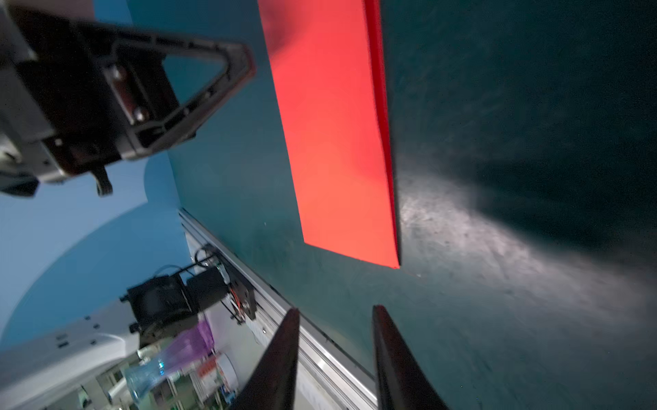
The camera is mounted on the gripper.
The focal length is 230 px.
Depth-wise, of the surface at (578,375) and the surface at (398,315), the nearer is the surface at (578,375).
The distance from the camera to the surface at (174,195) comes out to 24.8 inches.
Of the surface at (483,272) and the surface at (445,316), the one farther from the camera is the surface at (445,316).
